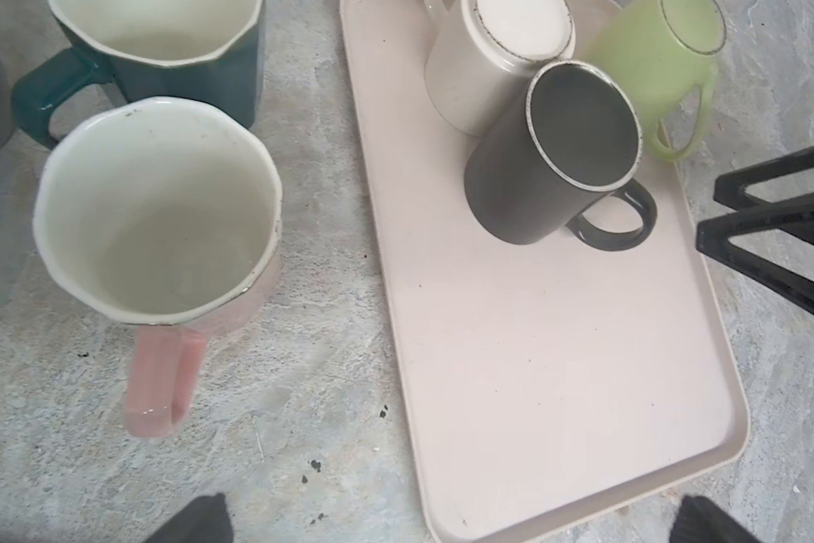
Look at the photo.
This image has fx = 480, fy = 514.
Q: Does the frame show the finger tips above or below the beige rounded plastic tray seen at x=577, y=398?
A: In the frame, the finger tips are below the beige rounded plastic tray seen at x=577, y=398.
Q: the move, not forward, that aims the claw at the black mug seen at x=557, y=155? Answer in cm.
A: I'd say 6.6 centimeters right and 0.7 centimeters up.
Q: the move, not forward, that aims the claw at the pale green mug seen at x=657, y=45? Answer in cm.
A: I'd say 14.3 centimeters right and 5.7 centimeters up.
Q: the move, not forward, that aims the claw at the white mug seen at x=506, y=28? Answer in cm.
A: I'd say 3.7 centimeters right and 6.9 centimeters up.
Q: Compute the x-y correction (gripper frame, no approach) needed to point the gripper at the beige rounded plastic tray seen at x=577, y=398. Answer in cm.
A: Go 9.2 centimeters right and 15.3 centimeters down.
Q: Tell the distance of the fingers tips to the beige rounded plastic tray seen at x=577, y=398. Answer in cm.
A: Looks like 26.5 centimeters.
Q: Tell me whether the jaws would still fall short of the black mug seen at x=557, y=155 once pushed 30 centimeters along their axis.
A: No
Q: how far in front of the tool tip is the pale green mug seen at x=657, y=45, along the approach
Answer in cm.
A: 28.0 centimeters more.
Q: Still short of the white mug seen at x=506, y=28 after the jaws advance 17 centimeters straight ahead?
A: Yes
